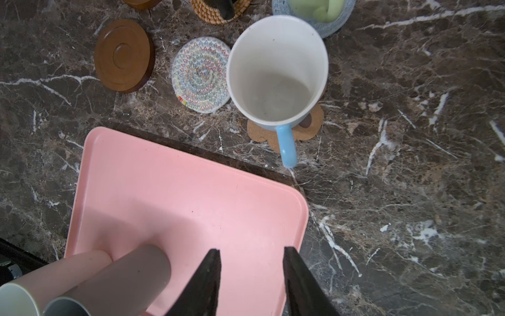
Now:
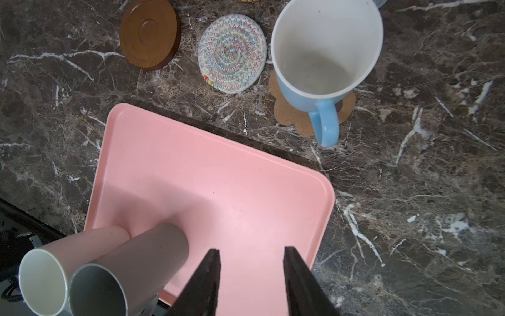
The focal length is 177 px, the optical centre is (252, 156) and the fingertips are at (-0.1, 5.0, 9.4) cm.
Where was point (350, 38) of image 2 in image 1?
[306, 62]
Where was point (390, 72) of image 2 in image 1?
[355, 87]
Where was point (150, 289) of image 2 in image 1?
[130, 312]
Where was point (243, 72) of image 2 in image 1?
[216, 92]
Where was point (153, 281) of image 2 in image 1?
[133, 305]
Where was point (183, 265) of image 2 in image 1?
[166, 286]
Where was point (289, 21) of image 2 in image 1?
[244, 50]
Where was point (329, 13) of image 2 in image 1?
[282, 40]
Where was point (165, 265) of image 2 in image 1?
[146, 288]
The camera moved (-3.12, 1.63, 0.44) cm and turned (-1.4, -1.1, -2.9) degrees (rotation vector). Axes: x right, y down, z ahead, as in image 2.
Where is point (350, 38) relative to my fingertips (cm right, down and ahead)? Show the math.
In image 1: (306, 62)
Lens distortion: small
With the camera's turn undone = (306, 62) rotated by (1.4, 1.1, 2.9) degrees = (315, 59)
Disparity in x = 315 - 350 = -35 px
Pixels from centre = 315 - 252 = 63 px
Depth = (focal length · move right - pixels from centre · move ahead) / disparity = (177 · (-3.12) - 63 · 0.44) / (-35) = (-552.24 - 27.72) / (-35) = -579.96 / (-35) = 16.6 cm
Right of the camera ≈ 9.2 cm
Down from the camera ≈ -10.4 cm
Offset = (right, down, depth) - fingertips = (9.2, -10.4, 16.6) - (-0.1, 5.0, 9.4) = (9.3, -15.4, 7.2) cm
Between the fingers? no
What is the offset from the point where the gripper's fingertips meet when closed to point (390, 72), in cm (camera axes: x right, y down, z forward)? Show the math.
In image 1: (355, 87)
Lens distortion: small
With the camera's turn undone = (355, 87) rotated by (1.4, 1.1, 2.9) degrees = (364, 87)
Disparity in x = 364 - 390 = -26 px
Pixels from centre = 364 - 252 = 112 px
Depth = (focal length · move right - pixels from centre · move ahead) / disparity = (177 · (-3.12) - 112 · 0.44) / (-26) = (-552.24 - 49.28) / (-26) = -601.52 / (-26) = 23.1 cm
Right of the camera ≈ 18.1 cm
Down from the camera ≈ -10.4 cm
Offset = (right, down, depth) - fingertips = (18.1, -10.4, 23.1) - (-0.1, 5.0, 9.4) = (18.2, -15.4, 13.7) cm
Between the fingers? no
